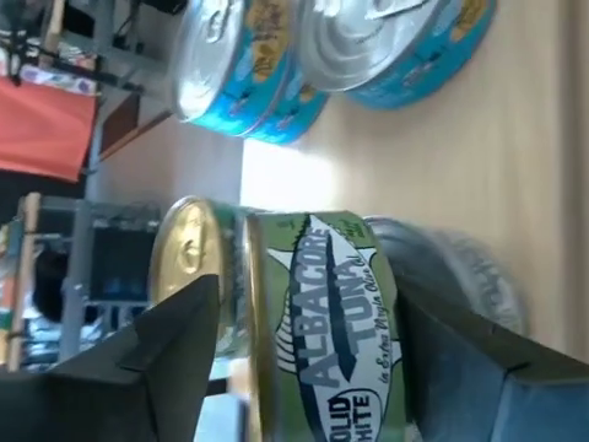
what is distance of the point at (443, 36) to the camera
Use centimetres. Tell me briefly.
The range from the camera to the point at (443, 36) is 15.0 cm.
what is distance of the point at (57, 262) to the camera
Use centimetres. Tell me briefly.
The range from the camera to the point at (57, 262) is 253.0 cm.
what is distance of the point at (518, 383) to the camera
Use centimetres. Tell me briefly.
The range from the camera to the point at (518, 383) is 5.9 cm.
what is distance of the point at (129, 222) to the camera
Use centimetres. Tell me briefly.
The range from the camera to the point at (129, 222) is 259.7 cm.
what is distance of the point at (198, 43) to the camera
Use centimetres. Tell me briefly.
The range from the camera to the point at (198, 43) is 22.3 cm.
